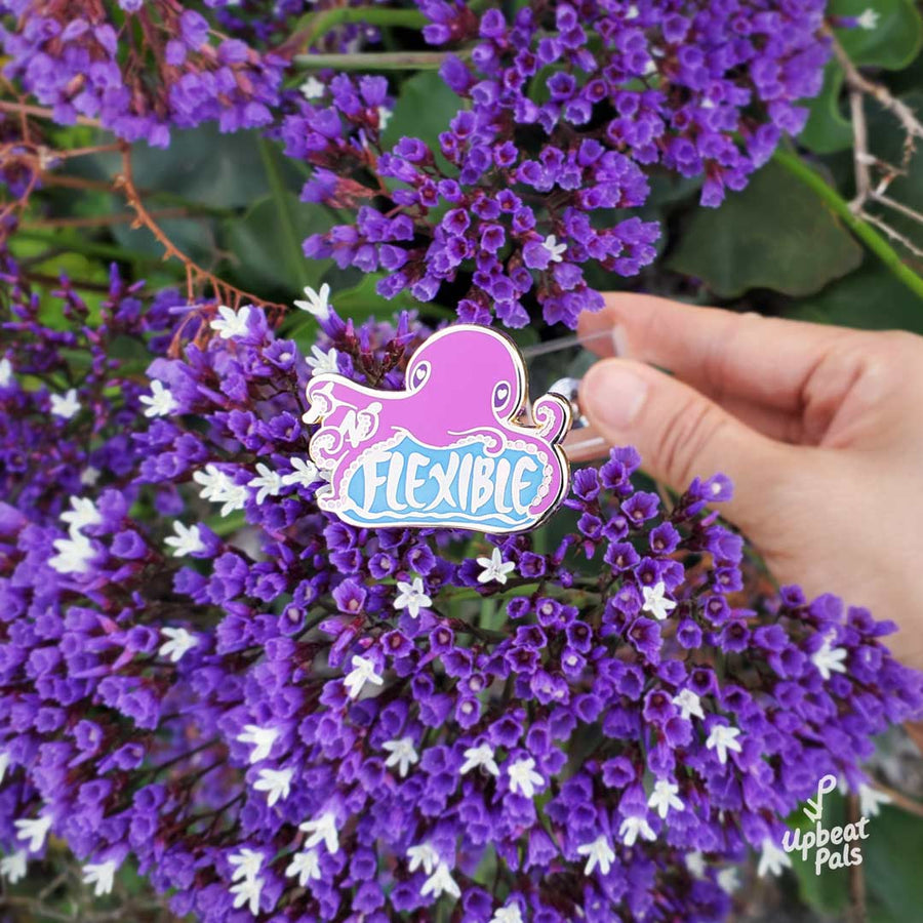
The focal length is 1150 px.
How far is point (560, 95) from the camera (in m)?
0.256
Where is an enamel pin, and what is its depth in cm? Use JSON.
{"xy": [443, 441], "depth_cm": 21.9}
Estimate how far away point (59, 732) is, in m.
0.264
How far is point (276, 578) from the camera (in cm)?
23.6
